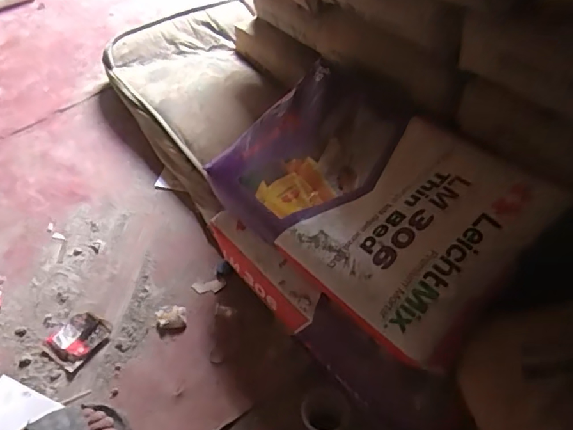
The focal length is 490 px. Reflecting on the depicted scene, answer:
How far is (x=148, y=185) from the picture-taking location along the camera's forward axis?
1208 millimetres

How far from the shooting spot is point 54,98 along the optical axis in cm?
146.2

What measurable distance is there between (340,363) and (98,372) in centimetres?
44.4

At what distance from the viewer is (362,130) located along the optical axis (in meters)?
0.850

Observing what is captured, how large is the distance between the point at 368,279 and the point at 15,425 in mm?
670

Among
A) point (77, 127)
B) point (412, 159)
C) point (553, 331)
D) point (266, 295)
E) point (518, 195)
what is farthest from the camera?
point (77, 127)

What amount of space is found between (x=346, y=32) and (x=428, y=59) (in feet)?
0.753

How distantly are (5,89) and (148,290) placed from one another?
921 millimetres

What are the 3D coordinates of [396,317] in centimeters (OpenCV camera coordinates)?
(14.9, 13.8, 66.5)

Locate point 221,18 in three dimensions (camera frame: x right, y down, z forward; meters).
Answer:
(-0.195, -0.591, 1.479)

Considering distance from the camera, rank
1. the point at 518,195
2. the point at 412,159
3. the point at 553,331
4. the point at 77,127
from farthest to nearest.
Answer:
the point at 77,127 → the point at 412,159 → the point at 518,195 → the point at 553,331

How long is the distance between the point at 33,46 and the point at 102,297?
1.107 m

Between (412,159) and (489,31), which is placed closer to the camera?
(489,31)

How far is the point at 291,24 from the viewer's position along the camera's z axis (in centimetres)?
123.9

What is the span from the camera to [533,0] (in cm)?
64.8

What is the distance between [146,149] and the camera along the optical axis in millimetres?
1273

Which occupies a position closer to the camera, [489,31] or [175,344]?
[489,31]

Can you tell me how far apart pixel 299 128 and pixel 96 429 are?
62.7 centimetres

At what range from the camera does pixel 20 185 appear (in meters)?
1.224

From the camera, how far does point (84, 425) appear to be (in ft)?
2.653

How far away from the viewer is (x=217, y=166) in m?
0.910

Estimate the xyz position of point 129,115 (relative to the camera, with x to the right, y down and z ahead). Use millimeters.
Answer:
(-420, -266, 1317)
